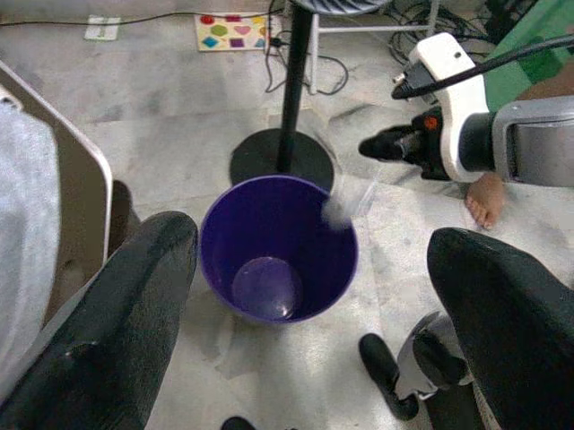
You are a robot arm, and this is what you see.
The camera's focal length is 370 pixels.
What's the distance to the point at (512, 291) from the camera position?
6.8 cm
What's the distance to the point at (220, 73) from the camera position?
111.0 cm
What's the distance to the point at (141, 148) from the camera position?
96.0 cm
